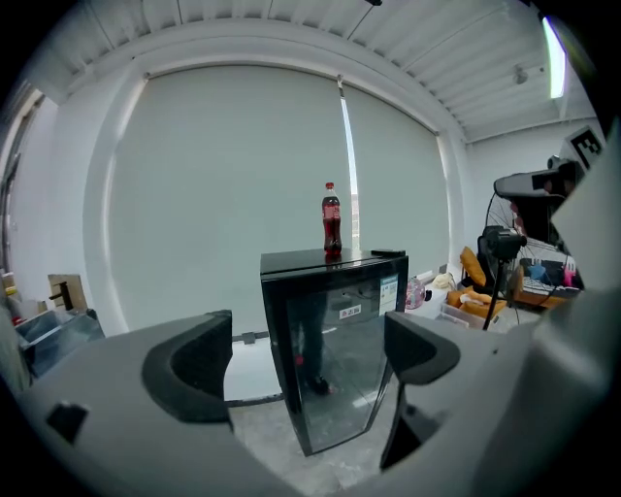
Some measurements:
- Euclidean distance the fridge at pixel (x=334, y=340) to pixel (x=331, y=129): 125.0 centimeters
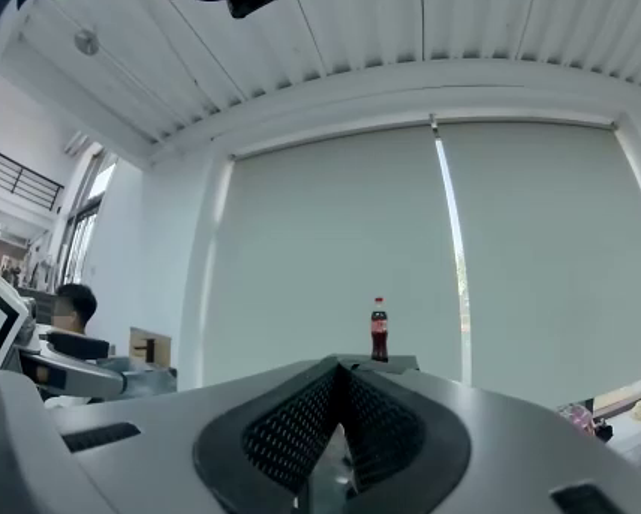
- Euclidean distance pixel (x=150, y=267) to the cola bottle at pixel (x=378, y=328): 184.6 centimeters
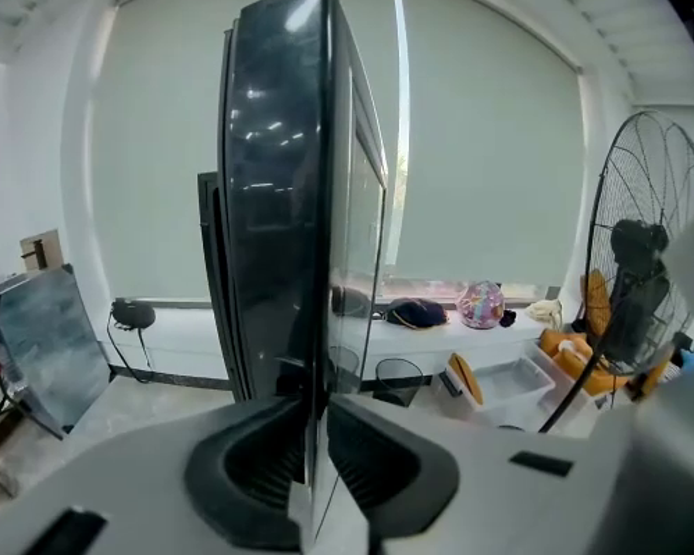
- Euclidean distance the door at pixel (x=288, y=192) to pixel (x=459, y=245): 125.6 centimeters
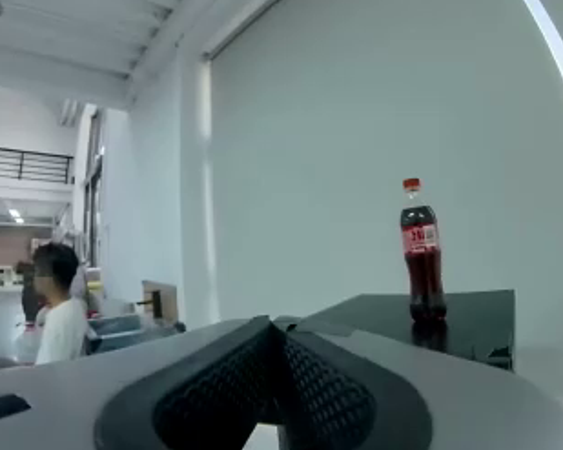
- Euclidean distance the bottle at pixel (x=419, y=241) to pixel (x=323, y=90): 88.2 centimeters
